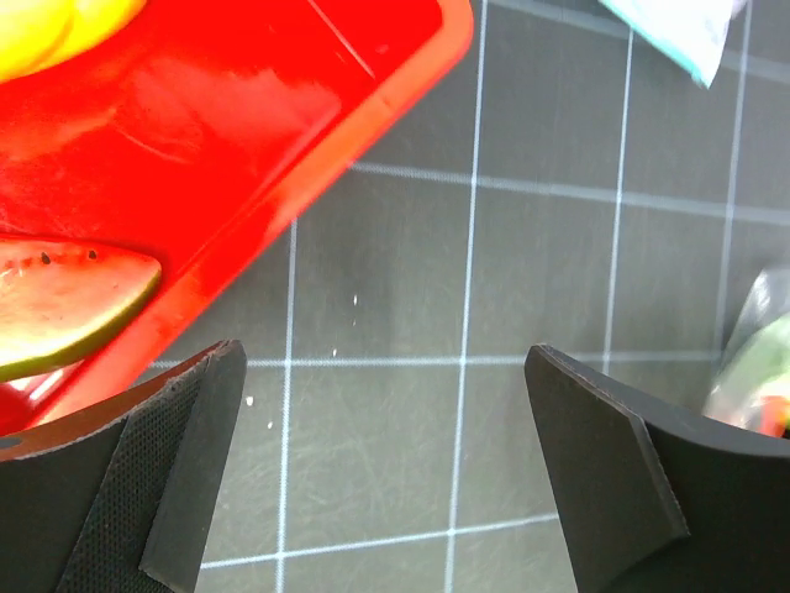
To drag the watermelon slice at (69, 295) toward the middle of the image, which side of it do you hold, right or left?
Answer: Right.
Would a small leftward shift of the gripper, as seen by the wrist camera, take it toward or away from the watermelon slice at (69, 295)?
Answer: Toward.
